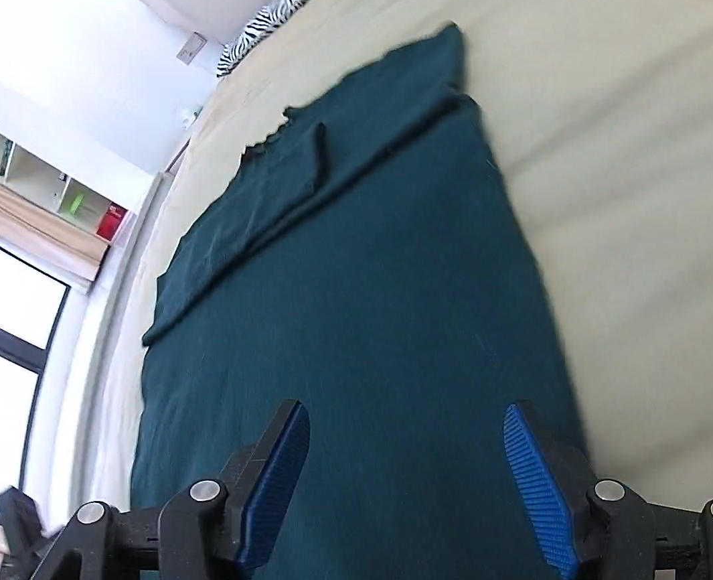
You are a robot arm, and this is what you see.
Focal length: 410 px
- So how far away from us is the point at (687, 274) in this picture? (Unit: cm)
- The depth is 13.3 cm.
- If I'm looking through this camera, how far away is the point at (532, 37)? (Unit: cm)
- Roughly 27.2 cm from the viewpoint.
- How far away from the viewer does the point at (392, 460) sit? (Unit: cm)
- Its depth is about 19.8 cm.
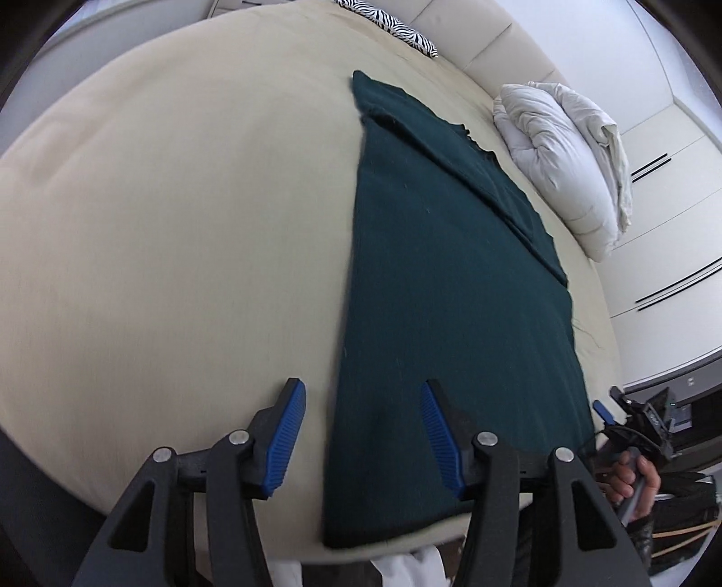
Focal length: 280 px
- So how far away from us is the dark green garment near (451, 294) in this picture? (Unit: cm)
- The depth is 19.6 cm.
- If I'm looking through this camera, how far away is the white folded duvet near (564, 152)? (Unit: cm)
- Roughly 50.9 cm from the viewpoint.
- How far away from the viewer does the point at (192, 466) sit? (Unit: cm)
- Its depth is about 6.1 cm.
